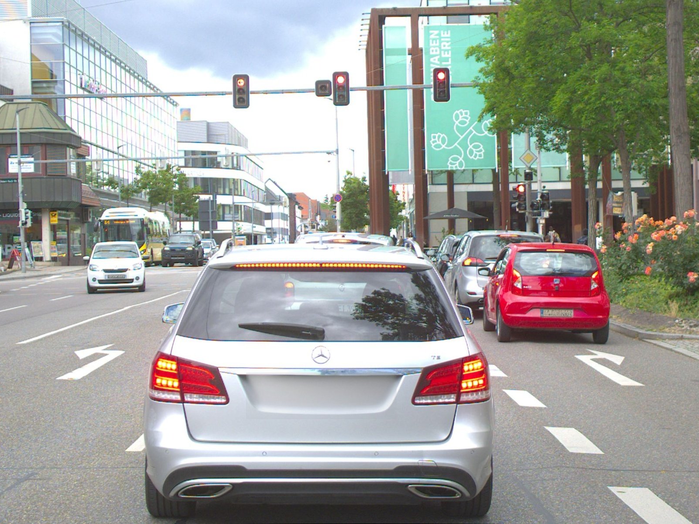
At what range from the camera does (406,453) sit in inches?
276

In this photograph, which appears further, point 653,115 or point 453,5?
point 453,5

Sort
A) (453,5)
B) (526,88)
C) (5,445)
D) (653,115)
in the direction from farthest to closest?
(453,5)
(526,88)
(653,115)
(5,445)

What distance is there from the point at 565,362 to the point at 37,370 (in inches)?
249

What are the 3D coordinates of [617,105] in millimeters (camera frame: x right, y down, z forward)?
(5747, -3332, 31991)

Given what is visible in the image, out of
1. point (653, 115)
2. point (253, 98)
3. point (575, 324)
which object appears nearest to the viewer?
point (575, 324)

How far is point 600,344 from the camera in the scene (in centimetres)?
2155

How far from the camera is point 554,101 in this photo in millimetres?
36220

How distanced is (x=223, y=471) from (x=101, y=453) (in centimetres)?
371

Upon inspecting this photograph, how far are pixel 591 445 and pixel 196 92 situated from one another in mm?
36178

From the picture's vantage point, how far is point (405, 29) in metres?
75.9

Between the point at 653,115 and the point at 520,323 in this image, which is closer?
the point at 520,323

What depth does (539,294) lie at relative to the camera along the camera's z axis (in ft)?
70.5

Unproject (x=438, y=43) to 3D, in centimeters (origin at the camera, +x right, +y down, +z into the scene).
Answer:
(454, -1103, 7585)

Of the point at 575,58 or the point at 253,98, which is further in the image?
the point at 253,98

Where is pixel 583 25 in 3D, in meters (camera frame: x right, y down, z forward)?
(5.66, -5.69, 36.18)

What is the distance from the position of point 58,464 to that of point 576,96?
79.4ft

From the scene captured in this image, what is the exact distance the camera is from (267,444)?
7.02 meters

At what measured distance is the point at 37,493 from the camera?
28.6 feet

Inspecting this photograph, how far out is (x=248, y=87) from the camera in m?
45.8

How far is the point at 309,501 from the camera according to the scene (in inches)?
275

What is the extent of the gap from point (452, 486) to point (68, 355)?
40.7ft

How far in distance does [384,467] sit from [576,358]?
1242 cm
